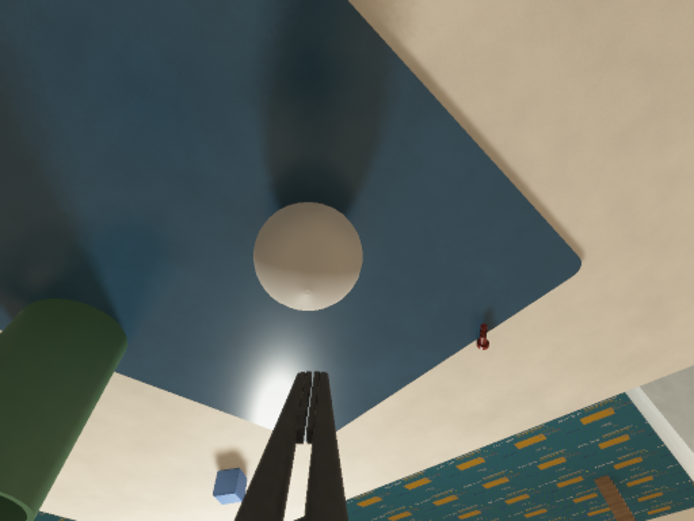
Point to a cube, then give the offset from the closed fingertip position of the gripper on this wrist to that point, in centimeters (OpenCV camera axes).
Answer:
(229,486), offset (-10.9, 19.2, 24.7)

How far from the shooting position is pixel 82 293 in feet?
0.762

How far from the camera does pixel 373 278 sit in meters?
0.240

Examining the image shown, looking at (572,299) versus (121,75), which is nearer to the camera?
(121,75)

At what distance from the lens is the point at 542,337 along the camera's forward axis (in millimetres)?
290

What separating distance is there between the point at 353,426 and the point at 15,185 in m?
0.316

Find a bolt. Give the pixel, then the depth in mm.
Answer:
(481,338), 273 mm

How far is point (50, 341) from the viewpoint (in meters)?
0.210

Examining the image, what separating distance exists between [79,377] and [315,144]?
19.1 cm

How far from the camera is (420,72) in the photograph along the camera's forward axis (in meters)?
0.170

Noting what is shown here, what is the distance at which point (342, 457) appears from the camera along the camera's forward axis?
39.0 centimetres

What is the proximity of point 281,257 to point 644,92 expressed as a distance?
0.199 metres

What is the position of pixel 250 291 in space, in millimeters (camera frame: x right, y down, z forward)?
(-64, 20, 240)

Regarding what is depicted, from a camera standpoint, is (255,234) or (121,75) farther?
(255,234)

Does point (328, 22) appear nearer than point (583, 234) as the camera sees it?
Yes

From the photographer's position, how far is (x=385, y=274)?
0.783 ft

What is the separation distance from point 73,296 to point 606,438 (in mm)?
2850

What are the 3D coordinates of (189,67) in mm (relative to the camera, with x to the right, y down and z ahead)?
(-70, -86, 161)

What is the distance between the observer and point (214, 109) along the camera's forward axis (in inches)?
6.76

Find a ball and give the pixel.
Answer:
(308, 255)
